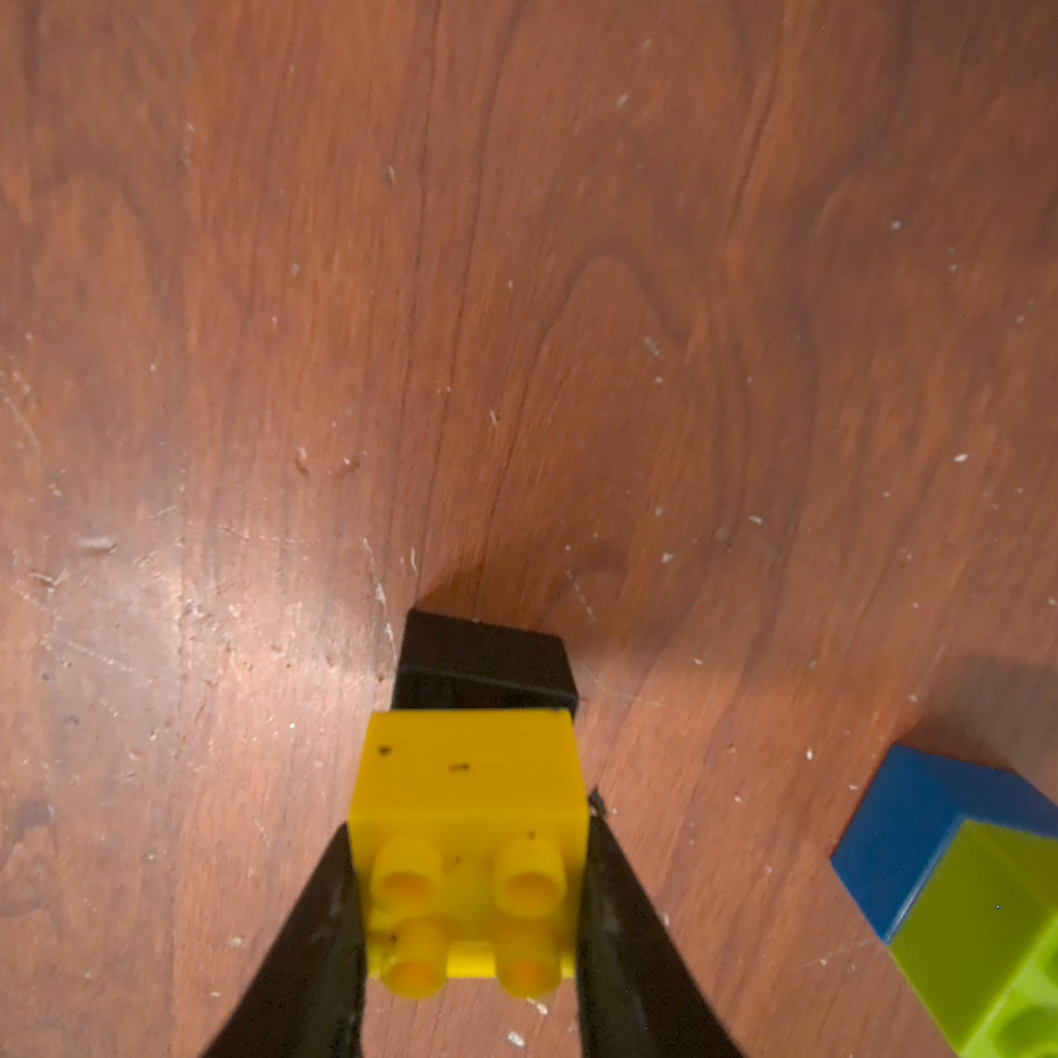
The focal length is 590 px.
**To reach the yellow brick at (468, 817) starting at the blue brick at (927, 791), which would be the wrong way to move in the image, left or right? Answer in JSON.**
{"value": "right"}

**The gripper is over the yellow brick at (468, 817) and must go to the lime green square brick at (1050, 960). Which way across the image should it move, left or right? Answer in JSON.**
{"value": "right"}

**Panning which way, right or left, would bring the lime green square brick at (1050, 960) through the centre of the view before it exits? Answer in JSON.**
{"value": "right"}

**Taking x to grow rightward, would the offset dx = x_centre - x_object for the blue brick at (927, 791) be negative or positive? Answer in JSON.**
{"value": "negative"}

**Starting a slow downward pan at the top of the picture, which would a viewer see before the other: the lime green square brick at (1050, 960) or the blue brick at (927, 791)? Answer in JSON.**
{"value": "the blue brick"}

